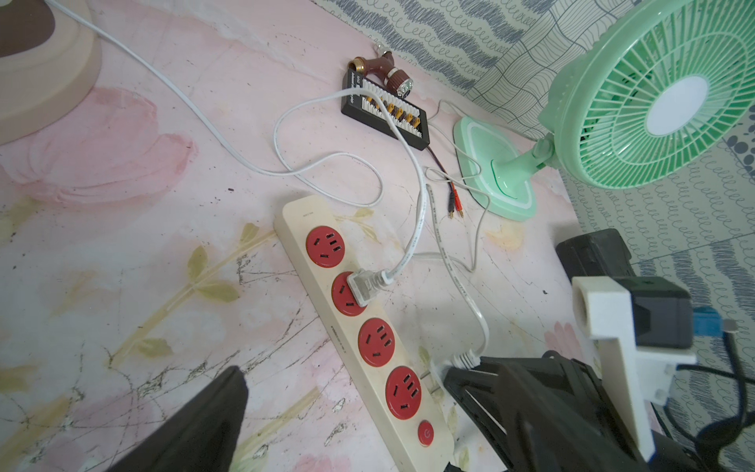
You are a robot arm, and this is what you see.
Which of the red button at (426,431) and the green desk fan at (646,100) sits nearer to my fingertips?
The red button.
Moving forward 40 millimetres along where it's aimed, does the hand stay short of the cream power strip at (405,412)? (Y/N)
Y.
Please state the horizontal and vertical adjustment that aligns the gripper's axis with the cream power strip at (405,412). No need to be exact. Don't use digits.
Twenty-seven millimetres right / one hundred thirty-seven millimetres down.
